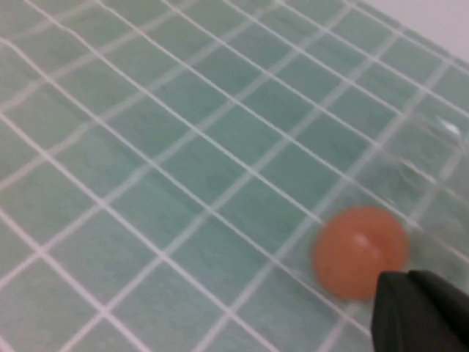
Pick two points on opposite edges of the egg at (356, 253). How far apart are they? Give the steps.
True size: about 5.5 cm
Opposite edges: (322, 286), (395, 217)
Size in the image = sqrt((395 - 322)^2 + (286 - 217)^2) = 100 px
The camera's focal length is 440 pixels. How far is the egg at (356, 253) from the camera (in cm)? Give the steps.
Depth = focal length * true size / size in the image = 440 * 5.5 / 100 = 24.2 cm
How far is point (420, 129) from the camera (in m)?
0.320
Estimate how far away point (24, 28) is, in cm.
31.1
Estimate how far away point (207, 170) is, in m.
0.274
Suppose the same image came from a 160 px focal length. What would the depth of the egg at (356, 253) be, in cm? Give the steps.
Depth = focal length * true size / size in the image = 160 * 5.5 / 100 = 8.8 cm
